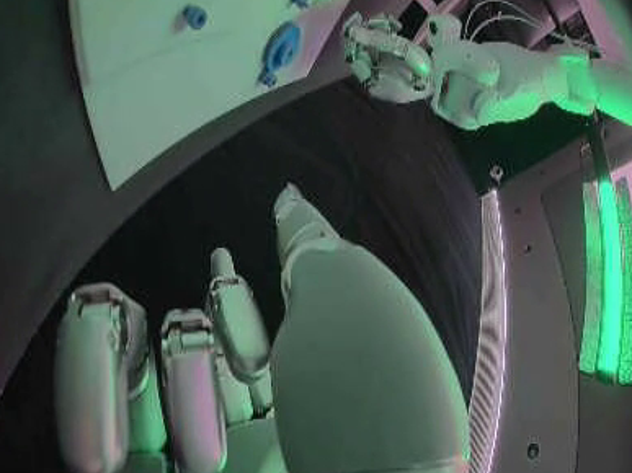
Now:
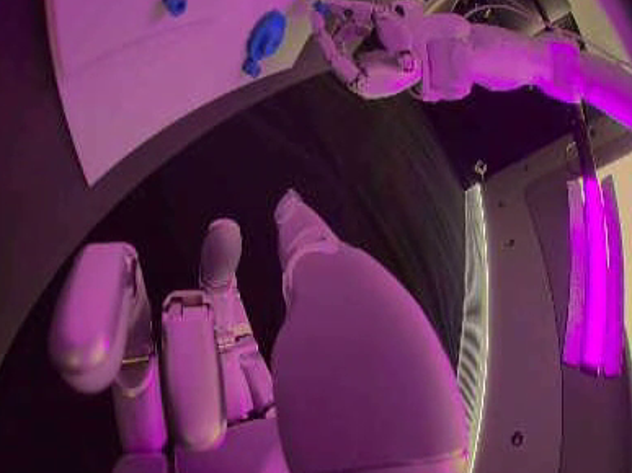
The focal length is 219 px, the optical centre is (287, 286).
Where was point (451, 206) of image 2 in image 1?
[467, 211]
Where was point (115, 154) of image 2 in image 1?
[140, 159]
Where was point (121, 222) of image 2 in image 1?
[144, 224]
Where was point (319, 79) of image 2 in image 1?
[332, 86]
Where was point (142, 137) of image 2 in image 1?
[165, 144]
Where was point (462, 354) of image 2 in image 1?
[479, 364]
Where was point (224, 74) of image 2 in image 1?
[242, 84]
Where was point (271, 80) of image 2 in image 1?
[287, 89]
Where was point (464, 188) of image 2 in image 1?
[480, 193]
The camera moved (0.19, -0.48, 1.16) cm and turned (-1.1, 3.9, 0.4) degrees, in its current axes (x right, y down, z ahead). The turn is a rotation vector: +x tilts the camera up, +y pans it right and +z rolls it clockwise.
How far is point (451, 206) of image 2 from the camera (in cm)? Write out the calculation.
In image 1: (467, 211)
Lens distortion: too large to triangulate
Estimated depth ≈ 180.1 cm
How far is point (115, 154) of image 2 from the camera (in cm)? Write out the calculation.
In image 1: (140, 159)
Lens distortion: too large to triangulate
Estimated depth ≈ 16.3 cm
